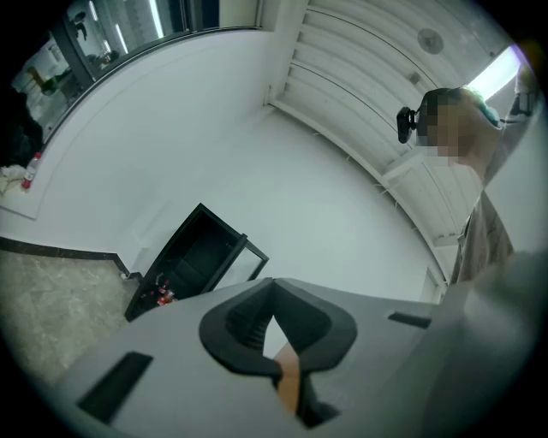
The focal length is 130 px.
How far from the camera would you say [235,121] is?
1.354m

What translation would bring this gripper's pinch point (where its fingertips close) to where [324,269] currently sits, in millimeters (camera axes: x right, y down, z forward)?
(493, 450, 1068)

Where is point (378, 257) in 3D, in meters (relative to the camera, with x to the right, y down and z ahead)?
(1.309, 0.502, 1.334)

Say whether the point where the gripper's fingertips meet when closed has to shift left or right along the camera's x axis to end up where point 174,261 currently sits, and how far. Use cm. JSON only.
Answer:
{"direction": "left", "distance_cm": 73.8}

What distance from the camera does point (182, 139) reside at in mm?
893

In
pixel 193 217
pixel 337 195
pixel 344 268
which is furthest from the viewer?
pixel 337 195

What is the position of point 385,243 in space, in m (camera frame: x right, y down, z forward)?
(1.513, 0.343, 1.417)

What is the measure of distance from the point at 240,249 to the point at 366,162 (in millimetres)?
1915

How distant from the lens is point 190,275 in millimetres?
875

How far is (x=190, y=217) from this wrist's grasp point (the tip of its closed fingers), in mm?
807

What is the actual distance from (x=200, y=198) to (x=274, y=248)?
84.5 centimetres

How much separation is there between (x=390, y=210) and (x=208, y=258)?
2428 mm

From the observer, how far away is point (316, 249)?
121.6cm

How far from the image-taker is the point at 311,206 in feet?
4.364

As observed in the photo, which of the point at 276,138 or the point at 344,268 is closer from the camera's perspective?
the point at 344,268

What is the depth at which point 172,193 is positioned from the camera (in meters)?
1.074

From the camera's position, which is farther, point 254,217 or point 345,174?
point 345,174

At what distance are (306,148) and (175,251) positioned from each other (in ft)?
5.809

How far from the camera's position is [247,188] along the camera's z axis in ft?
4.100

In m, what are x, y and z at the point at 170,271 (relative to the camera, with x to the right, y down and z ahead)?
(-0.795, 0.413, 0.799)

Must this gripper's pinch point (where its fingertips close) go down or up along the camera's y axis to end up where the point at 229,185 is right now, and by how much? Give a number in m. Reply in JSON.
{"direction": "up", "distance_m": 0.383}

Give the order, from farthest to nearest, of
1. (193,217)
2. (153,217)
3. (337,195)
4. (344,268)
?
1. (337,195)
2. (344,268)
3. (153,217)
4. (193,217)

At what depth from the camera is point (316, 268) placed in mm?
1167

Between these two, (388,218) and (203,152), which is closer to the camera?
(203,152)

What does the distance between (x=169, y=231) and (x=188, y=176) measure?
57.9cm

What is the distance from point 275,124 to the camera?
1.576 meters

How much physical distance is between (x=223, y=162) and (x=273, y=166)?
0.542 meters
